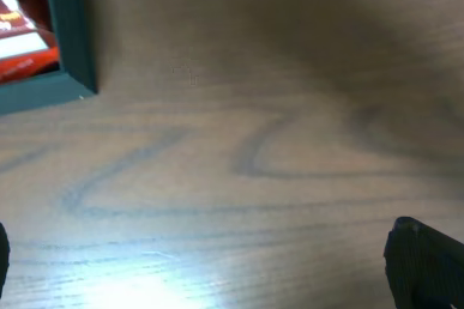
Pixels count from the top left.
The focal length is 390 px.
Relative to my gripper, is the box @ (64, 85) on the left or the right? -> Left.
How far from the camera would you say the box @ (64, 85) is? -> 26.1 cm.
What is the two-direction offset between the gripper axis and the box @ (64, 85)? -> Left 8.9 cm, down 2.4 cm.
